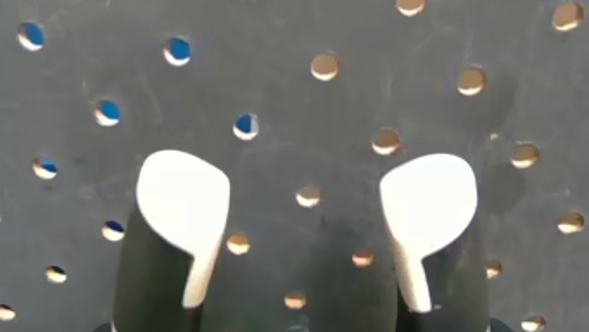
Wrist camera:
Seen from the camera, the pegboard seen at (574, 45) lies at a depth of 9.6 cm.
The image puts the surface at (436, 102) at a depth of 10.1 cm.
A string stretched from the pegboard seen at (574, 45) to the surface at (436, 102) would measure 2.5 cm.
Going straight from the surface at (125, 149) to the surface at (551, 215) covers 8.4 cm.
The image puts the surface at (327, 92) at a depth of 10.0 cm.
The surface at (323, 175) lies at roughly 10.8 cm from the camera.
